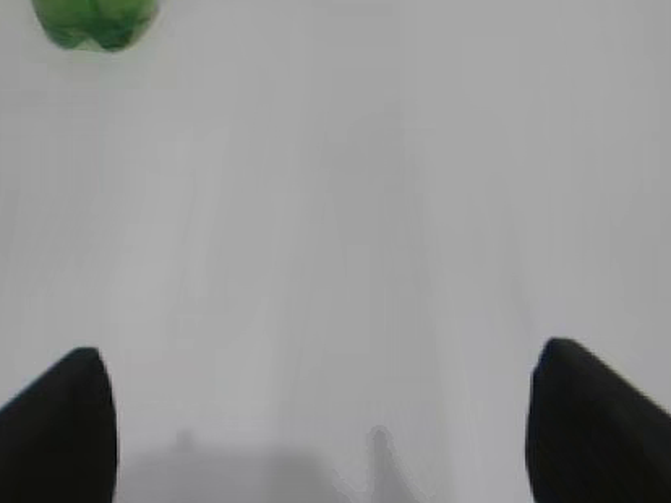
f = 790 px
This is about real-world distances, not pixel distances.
Query: How long would a straight line from the spot at pixel 624,312 to the spot at pixel 404,434 be? Answer in a sentence.
Result: The distance is about 0.092 metres.
Query: Please tell me the depth of the spot at pixel 4,34 as seen from the camera. Tell me briefly.
Result: Roughly 0.352 metres.
Query: In this picture, how far from the camera is the spot at pixel 258,374? Answer in a sentence.
Result: The depth is 0.263 metres.
Query: Estimate the camera's range to the spot at pixel 64,214. Tell me briefly.
Result: Roughly 0.297 metres from the viewpoint.
Query: What distance separates the spot at pixel 404,434 from the camera? Answer in a sentence.
Result: The camera is 0.253 metres from the spot at pixel 404,434.
